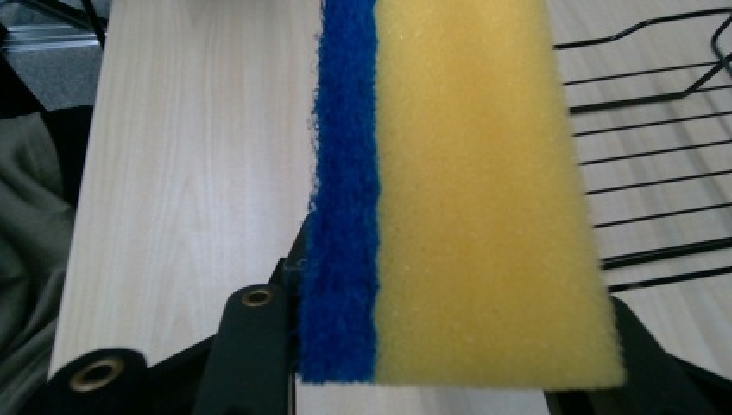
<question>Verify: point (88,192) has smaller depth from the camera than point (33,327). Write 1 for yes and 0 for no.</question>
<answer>1</answer>
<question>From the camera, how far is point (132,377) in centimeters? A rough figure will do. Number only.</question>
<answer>6</answer>
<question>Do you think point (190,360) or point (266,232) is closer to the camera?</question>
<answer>point (190,360)</answer>
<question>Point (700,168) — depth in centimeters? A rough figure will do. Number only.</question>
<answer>24</answer>
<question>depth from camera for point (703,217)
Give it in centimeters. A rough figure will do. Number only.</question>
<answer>23</answer>
